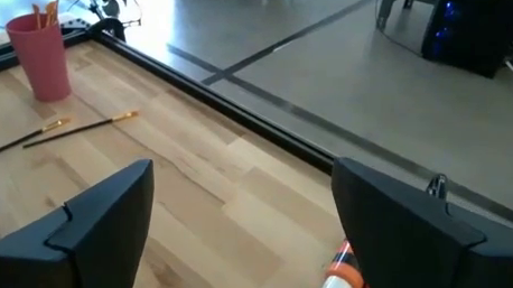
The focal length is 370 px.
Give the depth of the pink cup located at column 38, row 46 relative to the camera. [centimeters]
54.5 centimeters.
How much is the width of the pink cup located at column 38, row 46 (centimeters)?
roughly 7.1 centimeters
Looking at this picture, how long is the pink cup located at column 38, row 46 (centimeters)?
Looks like 14.3 centimeters.
